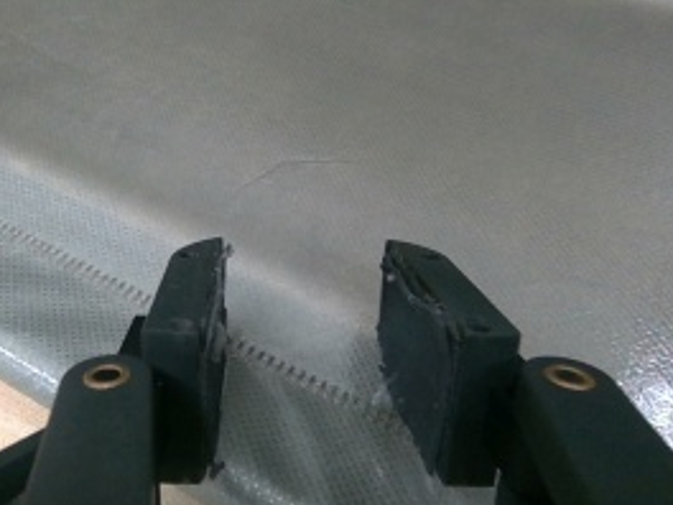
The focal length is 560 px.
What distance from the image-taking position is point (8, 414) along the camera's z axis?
0.280 ft

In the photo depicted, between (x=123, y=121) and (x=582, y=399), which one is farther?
(x=123, y=121)

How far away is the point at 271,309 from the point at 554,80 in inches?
4.79

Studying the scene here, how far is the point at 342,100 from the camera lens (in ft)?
0.547

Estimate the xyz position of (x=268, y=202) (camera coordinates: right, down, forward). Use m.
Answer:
(-0.017, -0.012, 0.133)

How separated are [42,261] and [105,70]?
0.082 metres

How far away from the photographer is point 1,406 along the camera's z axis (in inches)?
3.40

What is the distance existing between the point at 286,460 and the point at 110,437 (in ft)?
0.131

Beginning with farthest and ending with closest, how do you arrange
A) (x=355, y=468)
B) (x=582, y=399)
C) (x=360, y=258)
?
(x=360, y=258), (x=355, y=468), (x=582, y=399)

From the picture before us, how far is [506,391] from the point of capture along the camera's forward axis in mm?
73

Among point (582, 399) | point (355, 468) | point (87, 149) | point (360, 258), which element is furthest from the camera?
point (87, 149)

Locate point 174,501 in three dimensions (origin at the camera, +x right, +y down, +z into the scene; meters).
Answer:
(-0.025, 0.039, 0.083)

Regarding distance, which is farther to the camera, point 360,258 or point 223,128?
point 223,128

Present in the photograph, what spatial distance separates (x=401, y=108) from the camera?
0.547 ft

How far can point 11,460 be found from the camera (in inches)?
2.21

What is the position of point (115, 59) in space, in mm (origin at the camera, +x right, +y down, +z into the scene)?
(-70, -62, 168)

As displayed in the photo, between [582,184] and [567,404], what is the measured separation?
0.095 m

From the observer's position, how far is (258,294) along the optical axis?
11.0 cm

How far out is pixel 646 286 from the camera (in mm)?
121

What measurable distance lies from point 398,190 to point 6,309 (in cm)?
9.3

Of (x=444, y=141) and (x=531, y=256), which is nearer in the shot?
(x=531, y=256)

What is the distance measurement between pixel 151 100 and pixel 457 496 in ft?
0.432

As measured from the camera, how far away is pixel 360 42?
0.599ft
